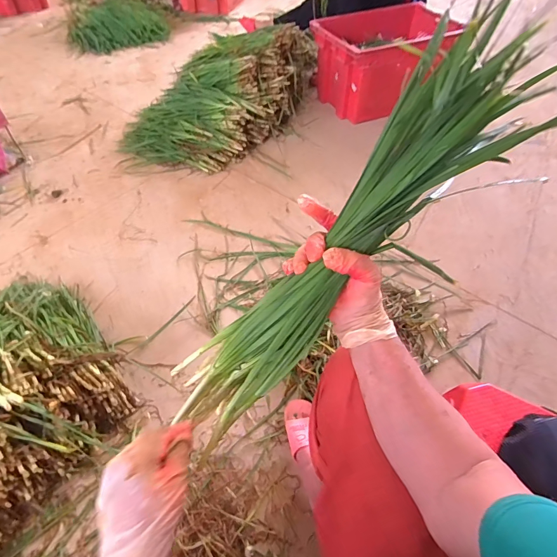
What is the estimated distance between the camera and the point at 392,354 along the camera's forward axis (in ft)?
1.345

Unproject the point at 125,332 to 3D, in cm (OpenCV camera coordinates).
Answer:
(-43.3, 15.7, 100.0)

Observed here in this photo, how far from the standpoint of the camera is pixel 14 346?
77.3 centimetres

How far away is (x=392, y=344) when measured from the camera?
1.359ft

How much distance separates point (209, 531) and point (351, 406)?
1.633 ft

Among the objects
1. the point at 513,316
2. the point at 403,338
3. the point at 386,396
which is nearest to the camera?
the point at 386,396

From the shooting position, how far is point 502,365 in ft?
3.179

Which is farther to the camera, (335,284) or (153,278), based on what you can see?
(153,278)

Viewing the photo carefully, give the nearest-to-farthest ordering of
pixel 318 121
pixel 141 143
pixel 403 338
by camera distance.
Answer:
pixel 403 338
pixel 141 143
pixel 318 121

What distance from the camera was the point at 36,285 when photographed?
107.8 cm

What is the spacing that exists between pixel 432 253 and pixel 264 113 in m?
0.894

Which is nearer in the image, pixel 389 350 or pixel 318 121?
pixel 389 350

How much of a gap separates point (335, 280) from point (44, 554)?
817mm

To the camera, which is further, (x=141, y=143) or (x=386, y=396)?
(x=141, y=143)

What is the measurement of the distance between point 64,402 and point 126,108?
1.555 m

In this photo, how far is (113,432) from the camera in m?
0.822

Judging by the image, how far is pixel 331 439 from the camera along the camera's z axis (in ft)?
1.518

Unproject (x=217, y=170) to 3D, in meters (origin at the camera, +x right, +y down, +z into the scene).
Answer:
(-0.248, -0.431, 1.490)

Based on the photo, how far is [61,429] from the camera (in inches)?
28.24

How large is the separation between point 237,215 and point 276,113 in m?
0.562

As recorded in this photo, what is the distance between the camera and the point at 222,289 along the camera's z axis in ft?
3.622

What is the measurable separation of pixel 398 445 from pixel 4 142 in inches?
74.31

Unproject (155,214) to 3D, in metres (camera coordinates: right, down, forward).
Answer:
(-0.451, -0.231, 1.325)
